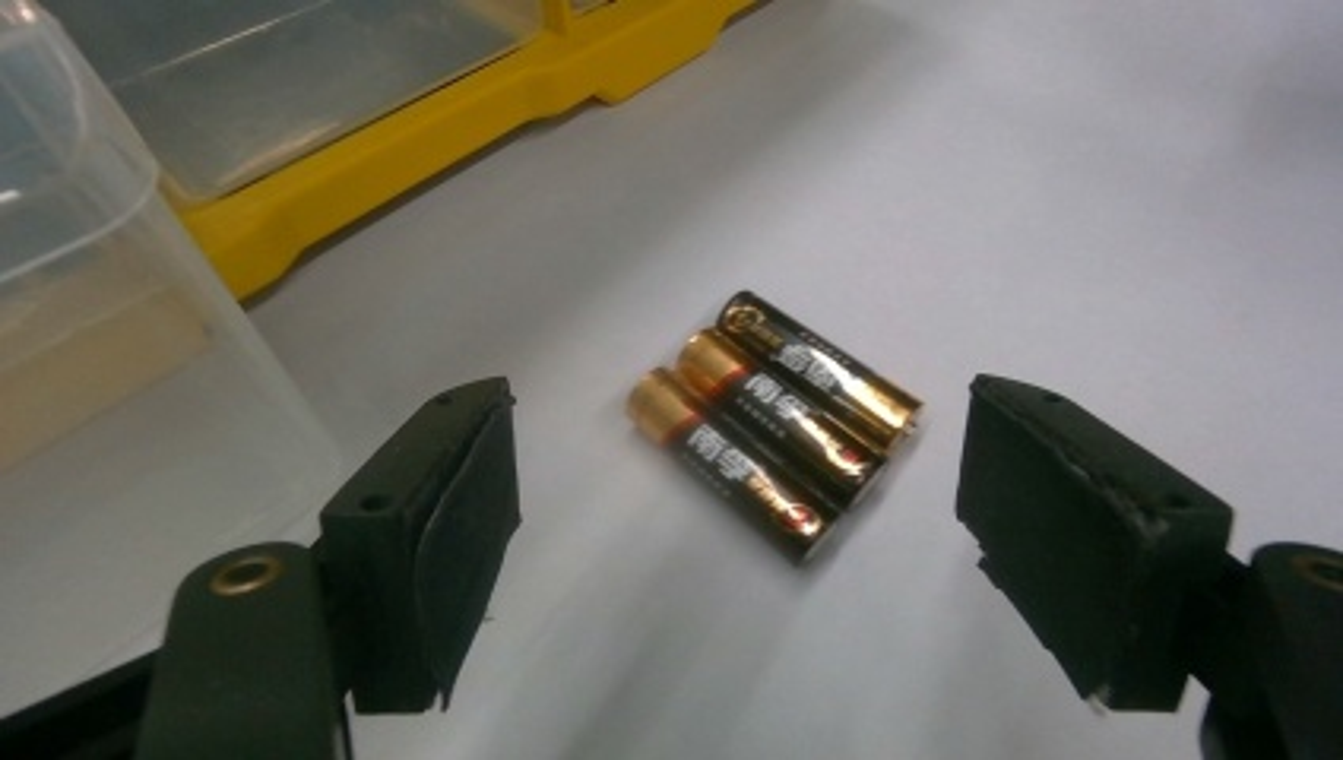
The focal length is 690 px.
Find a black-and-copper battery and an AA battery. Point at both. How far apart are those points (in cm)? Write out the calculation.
Black-and-copper battery: at (720, 457), depth ≈ 13.9 cm
AA battery: at (809, 444), depth ≈ 13.8 cm
Gap across the image ≈ 1.8 cm
Depth gap = 13.9 − 13.8 = 0.1 cm
Straight-line distance = √(gap across the image² + depth gap²) = √(1.8² + 0.1²) = 1.8 cm
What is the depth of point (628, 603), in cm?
13.1
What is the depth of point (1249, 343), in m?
0.171
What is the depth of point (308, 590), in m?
0.060
